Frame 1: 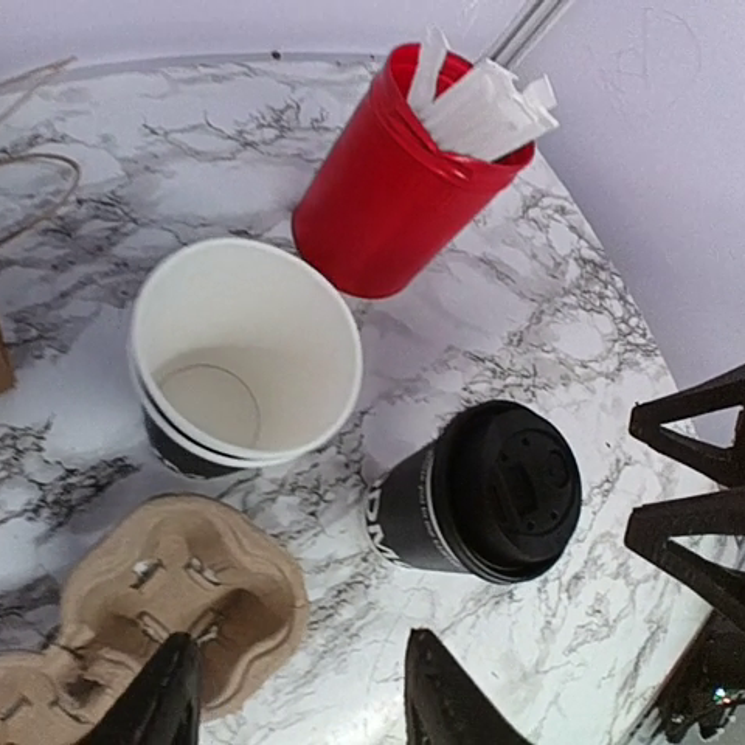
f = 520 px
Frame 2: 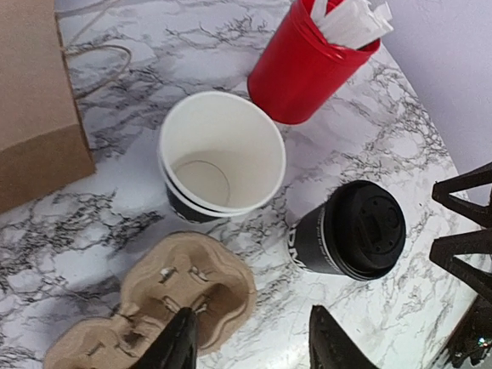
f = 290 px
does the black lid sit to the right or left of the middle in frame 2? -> right
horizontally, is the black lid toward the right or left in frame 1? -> right
